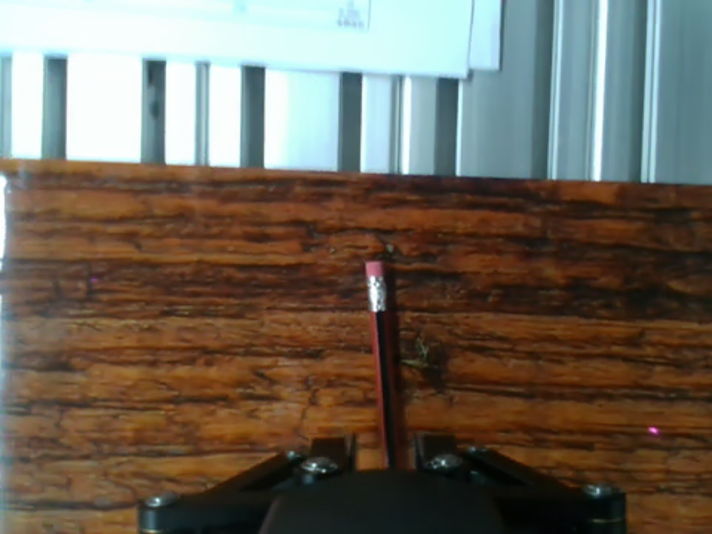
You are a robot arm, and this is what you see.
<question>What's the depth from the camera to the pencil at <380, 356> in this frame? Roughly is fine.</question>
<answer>274 mm or so.</answer>
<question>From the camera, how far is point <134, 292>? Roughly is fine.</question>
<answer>Maybe 278 mm.</answer>
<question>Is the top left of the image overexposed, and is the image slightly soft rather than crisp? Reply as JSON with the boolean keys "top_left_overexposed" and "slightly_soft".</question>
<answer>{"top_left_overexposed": true, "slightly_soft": true}</answer>
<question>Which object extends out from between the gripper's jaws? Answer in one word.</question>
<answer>Pencil</answer>
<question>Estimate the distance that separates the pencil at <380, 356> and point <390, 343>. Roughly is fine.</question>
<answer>Estimated: 7 mm.</answer>
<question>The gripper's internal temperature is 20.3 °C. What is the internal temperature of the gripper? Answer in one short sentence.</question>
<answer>The gripper's internal temperature is 20.3 °C.</answer>
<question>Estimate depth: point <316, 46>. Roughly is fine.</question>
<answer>273 mm, roughly.</answer>
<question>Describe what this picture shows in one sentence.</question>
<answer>A black gripper is positioned at the end of a dark red and black pencil with a pink eraser, lying on a glossy brown wood-grain surface, with ribbed metal and white paper beyond it.</answer>
